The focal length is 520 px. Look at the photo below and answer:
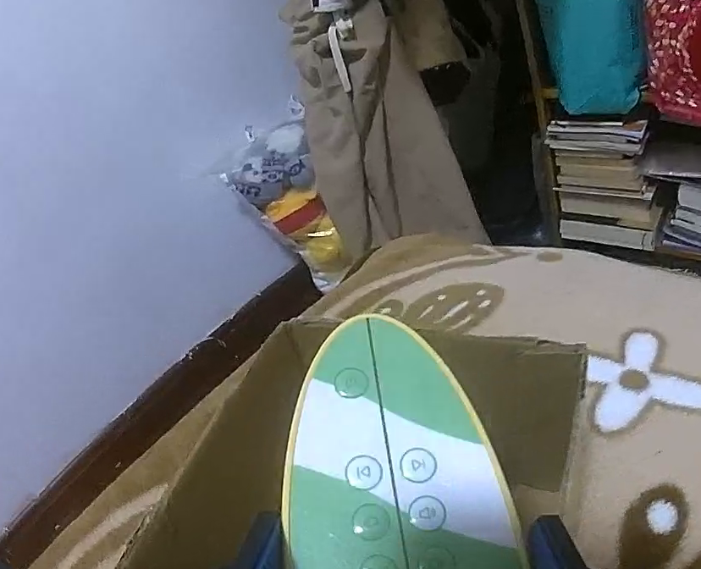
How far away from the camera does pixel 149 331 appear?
1.119 meters

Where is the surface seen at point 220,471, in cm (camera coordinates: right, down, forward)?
(-5.7, 7.7, 20.9)

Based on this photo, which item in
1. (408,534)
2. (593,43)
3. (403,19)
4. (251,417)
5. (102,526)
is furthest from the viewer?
(403,19)

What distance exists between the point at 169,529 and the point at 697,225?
40.39 inches

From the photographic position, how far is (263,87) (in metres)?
1.186

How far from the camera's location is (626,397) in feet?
0.925

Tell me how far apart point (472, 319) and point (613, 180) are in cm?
68.8

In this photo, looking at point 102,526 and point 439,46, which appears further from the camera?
point 439,46

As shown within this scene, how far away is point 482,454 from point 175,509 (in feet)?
0.437

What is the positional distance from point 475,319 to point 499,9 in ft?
2.911

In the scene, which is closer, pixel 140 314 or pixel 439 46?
pixel 439 46

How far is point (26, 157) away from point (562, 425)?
1051 mm

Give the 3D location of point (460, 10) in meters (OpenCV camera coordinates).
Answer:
(0.207, -0.586, 0.976)

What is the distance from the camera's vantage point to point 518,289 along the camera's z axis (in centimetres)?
41.9

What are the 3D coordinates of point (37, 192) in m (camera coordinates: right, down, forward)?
(-0.624, -0.213, 0.907)

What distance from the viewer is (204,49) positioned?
1076mm

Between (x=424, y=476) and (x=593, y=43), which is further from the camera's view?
(x=593, y=43)

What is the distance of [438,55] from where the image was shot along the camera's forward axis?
96.0cm

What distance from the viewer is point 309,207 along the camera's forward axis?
1127 mm

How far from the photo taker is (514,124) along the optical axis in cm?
106.2

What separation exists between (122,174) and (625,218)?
3.357 ft

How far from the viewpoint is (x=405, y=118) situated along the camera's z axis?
1010 millimetres

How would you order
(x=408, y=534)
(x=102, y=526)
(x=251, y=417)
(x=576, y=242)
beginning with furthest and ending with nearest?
(x=576, y=242) → (x=102, y=526) → (x=251, y=417) → (x=408, y=534)
